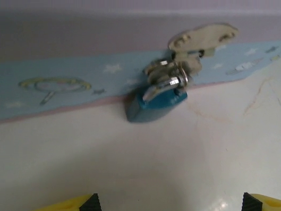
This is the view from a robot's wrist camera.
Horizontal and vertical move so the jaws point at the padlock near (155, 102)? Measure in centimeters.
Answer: left: 1 and up: 4
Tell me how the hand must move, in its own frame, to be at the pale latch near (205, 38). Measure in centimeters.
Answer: right: 1, up: 7 and back: 0
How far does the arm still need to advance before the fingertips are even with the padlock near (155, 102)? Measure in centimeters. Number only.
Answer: 2
